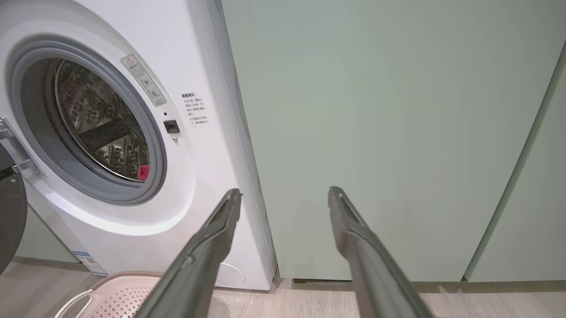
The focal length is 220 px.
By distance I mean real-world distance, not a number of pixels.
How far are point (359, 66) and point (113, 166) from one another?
664 mm

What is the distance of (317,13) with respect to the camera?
253 mm

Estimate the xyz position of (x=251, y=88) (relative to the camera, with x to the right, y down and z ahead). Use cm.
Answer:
(-4.2, -10.3, 30.8)

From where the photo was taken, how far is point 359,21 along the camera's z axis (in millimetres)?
251

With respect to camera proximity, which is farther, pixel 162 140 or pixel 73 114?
pixel 73 114

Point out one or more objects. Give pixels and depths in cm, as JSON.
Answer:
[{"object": "washer", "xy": [199, 185], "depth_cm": 40.7}, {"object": "green cabinet", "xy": [398, 111], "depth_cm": 29.8}]

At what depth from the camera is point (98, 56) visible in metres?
0.330

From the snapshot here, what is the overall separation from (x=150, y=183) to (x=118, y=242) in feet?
0.794

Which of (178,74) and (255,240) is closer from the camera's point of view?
(178,74)

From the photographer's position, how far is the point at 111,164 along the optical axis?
0.590m

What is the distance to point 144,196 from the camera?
1.557 feet

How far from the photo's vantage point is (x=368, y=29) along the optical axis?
0.834 ft

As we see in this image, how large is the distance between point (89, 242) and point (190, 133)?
1.700ft

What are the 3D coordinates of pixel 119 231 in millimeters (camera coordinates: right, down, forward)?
(-404, 175, 532)

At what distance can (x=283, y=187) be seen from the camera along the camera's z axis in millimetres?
390

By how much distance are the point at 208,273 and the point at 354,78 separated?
0.288m

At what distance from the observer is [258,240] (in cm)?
48.1

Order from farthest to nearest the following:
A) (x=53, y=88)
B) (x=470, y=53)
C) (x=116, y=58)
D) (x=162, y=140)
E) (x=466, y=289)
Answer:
(x=466, y=289), (x=53, y=88), (x=162, y=140), (x=116, y=58), (x=470, y=53)
